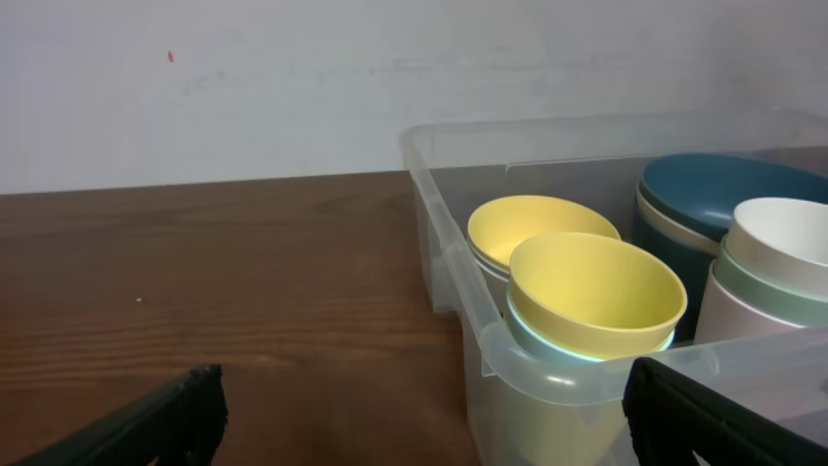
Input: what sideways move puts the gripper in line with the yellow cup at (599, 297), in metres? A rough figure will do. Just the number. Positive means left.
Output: -0.10
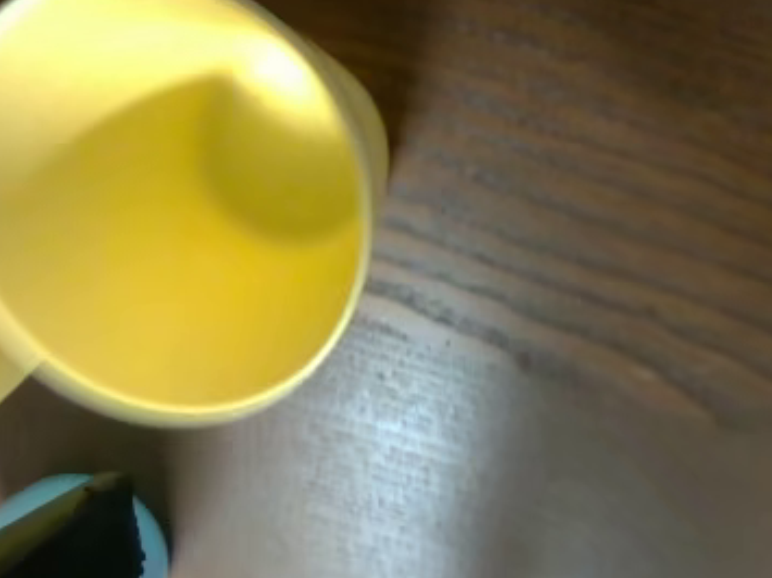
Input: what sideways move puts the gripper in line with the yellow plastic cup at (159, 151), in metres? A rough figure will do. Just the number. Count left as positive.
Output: 0.07
